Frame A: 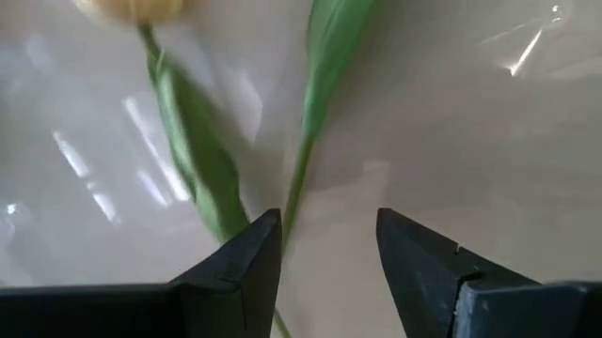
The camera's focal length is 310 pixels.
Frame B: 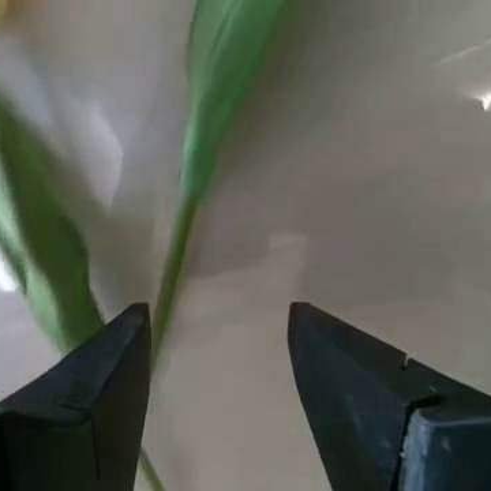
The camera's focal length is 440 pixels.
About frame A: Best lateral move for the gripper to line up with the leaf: left.
